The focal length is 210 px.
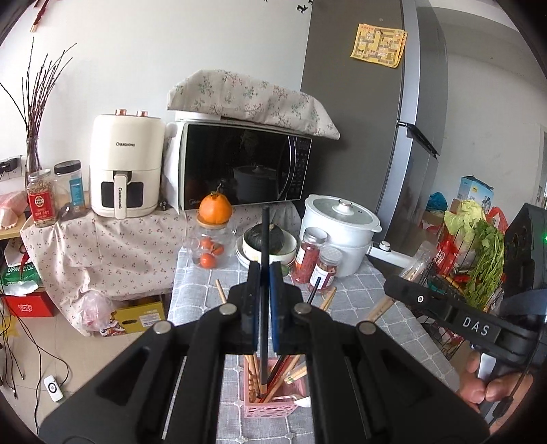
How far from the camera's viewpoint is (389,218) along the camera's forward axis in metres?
0.68

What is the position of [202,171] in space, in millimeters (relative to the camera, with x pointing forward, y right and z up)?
(542, -167, 118)

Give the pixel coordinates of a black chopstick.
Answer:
[265,246]

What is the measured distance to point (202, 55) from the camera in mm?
647

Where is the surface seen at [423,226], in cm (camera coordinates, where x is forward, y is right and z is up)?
(216.7, 208.2, -15.1)

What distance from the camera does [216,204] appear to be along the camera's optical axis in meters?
0.48

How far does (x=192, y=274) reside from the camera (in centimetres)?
49.5

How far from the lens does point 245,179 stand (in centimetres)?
63.7

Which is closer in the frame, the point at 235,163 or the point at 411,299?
the point at 411,299

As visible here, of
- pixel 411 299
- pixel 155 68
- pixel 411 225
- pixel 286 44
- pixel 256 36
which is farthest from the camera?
pixel 411 225

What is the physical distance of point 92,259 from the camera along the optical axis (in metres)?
0.44

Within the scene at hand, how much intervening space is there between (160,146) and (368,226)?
0.62 metres

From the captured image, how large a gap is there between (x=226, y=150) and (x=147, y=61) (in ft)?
1.71

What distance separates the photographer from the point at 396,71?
0.53 m

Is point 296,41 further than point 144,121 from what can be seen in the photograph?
Yes

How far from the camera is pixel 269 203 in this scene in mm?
744

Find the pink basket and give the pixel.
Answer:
(269, 406)

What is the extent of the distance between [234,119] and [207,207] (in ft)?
0.84

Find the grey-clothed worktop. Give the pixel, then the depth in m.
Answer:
[392,328], 0.395 m

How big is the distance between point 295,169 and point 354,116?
1.142ft
